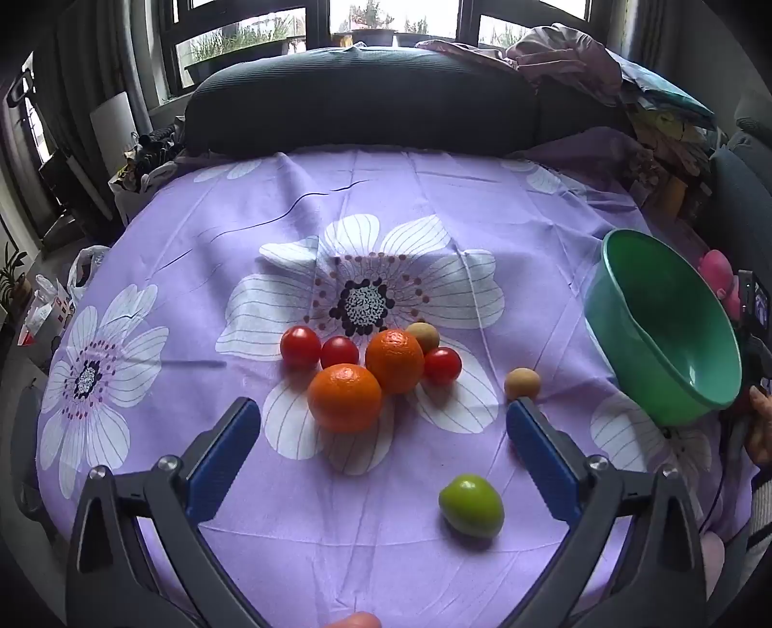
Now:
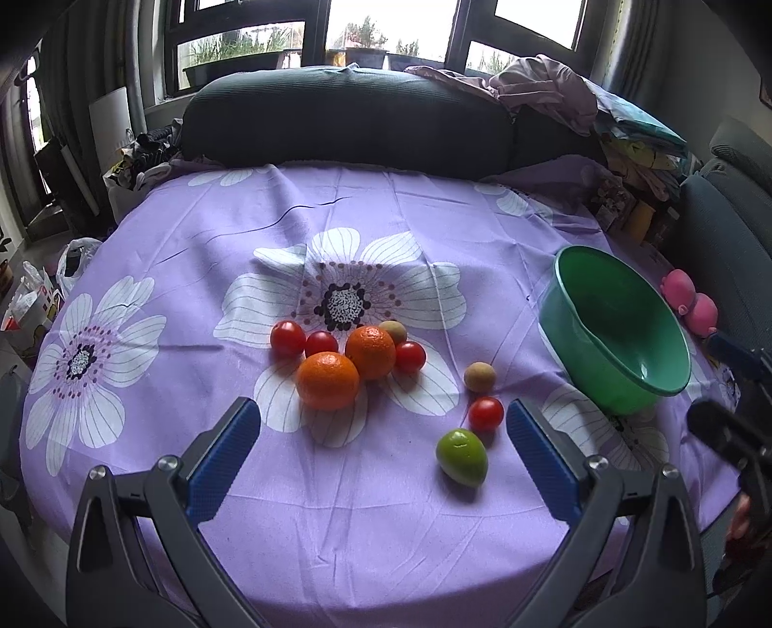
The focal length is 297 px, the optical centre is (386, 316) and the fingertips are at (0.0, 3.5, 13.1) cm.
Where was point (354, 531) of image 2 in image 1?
[377, 571]
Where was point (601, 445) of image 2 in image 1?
[650, 460]
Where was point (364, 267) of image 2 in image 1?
[385, 259]
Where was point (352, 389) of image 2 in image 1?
[375, 406]
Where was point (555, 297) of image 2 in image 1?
[603, 288]
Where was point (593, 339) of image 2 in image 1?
[644, 336]
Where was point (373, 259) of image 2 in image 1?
[396, 249]
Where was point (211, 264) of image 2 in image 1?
[214, 266]
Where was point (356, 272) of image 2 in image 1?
[376, 265]
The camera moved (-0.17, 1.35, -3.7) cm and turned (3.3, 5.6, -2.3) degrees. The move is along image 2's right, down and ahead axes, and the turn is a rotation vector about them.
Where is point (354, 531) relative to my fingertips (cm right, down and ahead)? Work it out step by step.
In image 1: (377, 571)
Lens distortion: too large to triangulate
Depth by eye ≈ 14.1 cm
Right of the camera ≈ -1.9 cm
Down from the camera ≈ 12.7 cm
Offset = (right, down, depth) - fingertips = (-1.9, 12.7, 14.1) - (0.0, 3.5, 13.1) = (-1.9, 9.2, 1.0) cm
Between the fingers? no
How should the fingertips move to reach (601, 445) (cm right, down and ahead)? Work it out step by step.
In image 1: (650, 460)
Lens distortion: too large to triangulate
Depth by eye ≈ 18.2 cm
Right of the camera ≈ 18.0 cm
Down from the camera ≈ 10.8 cm
Offset = (right, down, depth) - fingertips = (18.0, 10.8, 18.2) - (0.0, 3.5, 13.1) = (18.0, 7.3, 5.1) cm
Between the fingers? no
